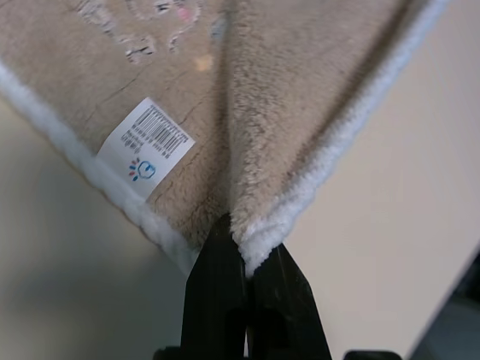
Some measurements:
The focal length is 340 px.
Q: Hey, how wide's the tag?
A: I'd estimate 1.0 in.
